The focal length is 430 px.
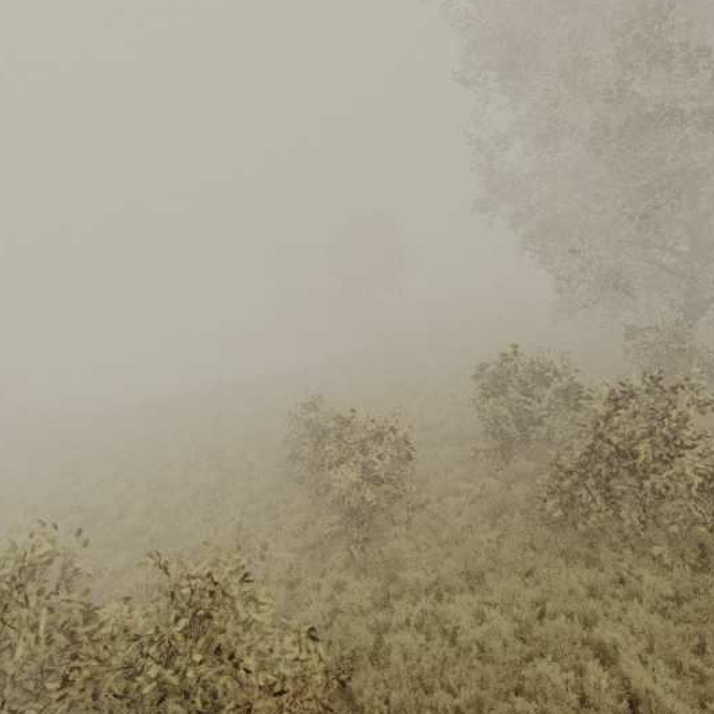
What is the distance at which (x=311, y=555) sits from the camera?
29.8 feet

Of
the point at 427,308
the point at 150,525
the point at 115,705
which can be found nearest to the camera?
the point at 115,705

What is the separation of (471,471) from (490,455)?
1037mm

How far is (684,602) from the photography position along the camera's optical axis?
21.4 feet

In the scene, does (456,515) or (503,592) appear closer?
(503,592)

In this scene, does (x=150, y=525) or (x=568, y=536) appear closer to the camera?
(x=568, y=536)

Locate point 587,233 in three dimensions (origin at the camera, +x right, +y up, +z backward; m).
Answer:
(8.64, 4.72, -16.67)

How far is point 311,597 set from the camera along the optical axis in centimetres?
787

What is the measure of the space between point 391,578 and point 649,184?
37.4 ft

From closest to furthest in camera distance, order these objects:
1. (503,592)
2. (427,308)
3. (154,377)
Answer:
(503,592) < (154,377) < (427,308)

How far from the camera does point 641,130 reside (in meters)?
10.5

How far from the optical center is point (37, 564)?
188 inches

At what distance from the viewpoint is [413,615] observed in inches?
270

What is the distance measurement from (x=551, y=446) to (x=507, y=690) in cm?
618

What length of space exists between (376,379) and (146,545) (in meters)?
14.0

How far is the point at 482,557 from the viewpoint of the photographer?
25.5ft

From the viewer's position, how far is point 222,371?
114 ft

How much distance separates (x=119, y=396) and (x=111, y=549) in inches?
942

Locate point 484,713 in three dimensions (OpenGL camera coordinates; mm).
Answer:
(1467, -4139, -5427)

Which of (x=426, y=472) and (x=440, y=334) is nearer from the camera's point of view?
(x=426, y=472)
